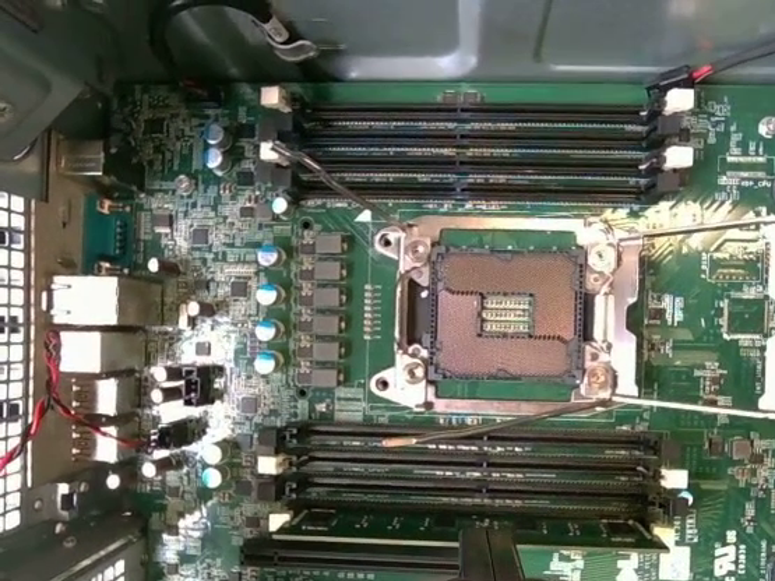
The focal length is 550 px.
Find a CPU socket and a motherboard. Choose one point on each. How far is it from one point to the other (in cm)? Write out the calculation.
CPU socket: pixel (510, 320), depth ≈ 21.3 cm
Motherboard: pixel (657, 264), depth ≈ 21.2 cm
Difference in the image plane ≈ 6.1 cm
Depth difference = 21.3 - 21.2 = 0.1 cm
Distance = sqrt(difference in the image plane^2 + depth difference^2) = sqrt(6.1^2 + 0.1^2) = 6.1 cm
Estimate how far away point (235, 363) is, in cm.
22.0
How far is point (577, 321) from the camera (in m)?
0.211
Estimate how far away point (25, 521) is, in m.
0.186
